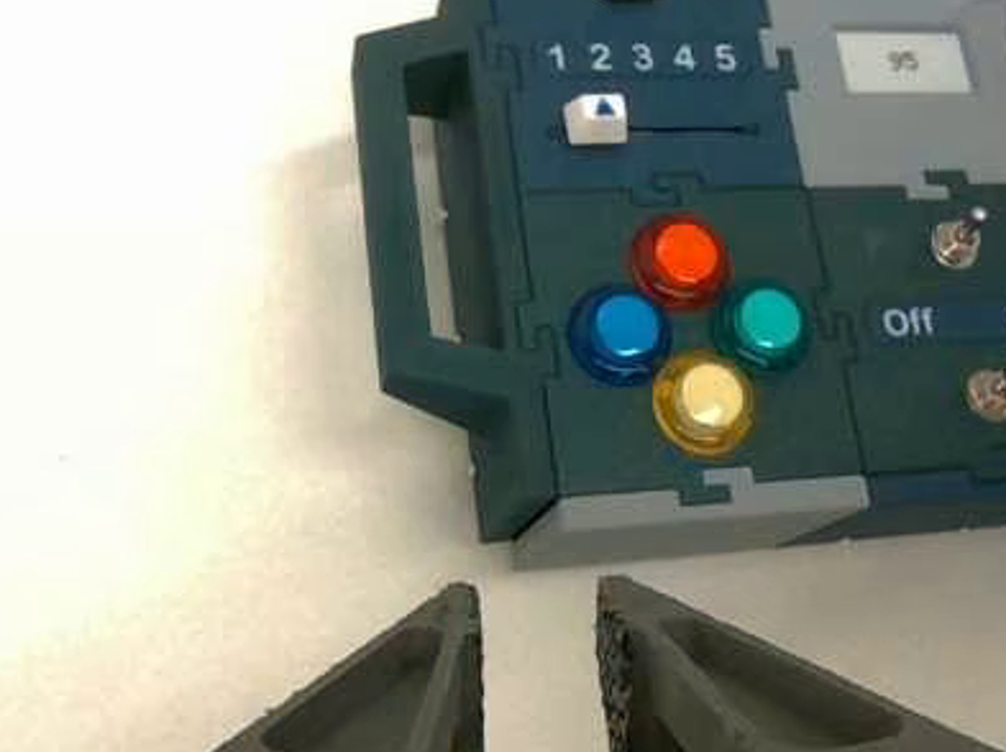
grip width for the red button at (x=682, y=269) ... 3 cm
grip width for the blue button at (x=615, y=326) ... 3 cm
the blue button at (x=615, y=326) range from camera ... 34 cm
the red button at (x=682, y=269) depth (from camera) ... 35 cm
